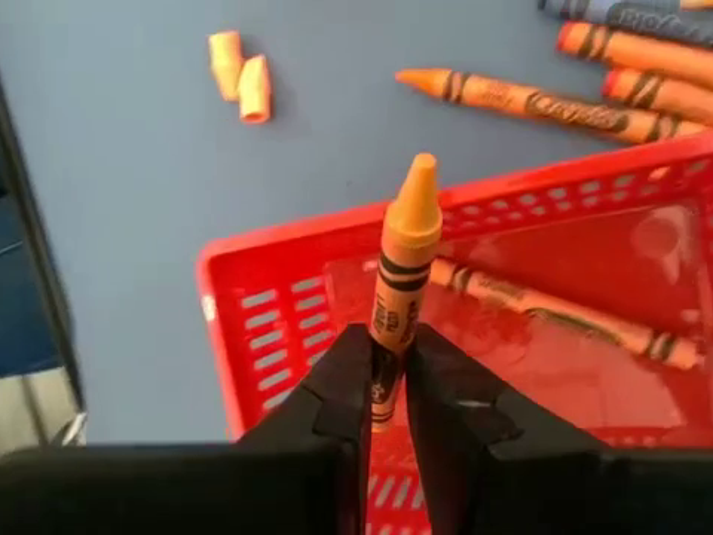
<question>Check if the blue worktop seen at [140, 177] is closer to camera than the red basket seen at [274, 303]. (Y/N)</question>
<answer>N.</answer>
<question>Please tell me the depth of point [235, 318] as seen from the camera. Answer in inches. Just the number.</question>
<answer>6.0</answer>
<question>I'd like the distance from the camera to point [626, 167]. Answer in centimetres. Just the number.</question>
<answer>9.4</answer>
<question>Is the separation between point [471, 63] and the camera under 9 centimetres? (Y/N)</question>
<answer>N.</answer>
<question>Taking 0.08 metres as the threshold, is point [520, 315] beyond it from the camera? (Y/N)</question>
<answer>Y.</answer>
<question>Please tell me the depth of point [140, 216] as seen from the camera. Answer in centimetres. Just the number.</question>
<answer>23.3</answer>
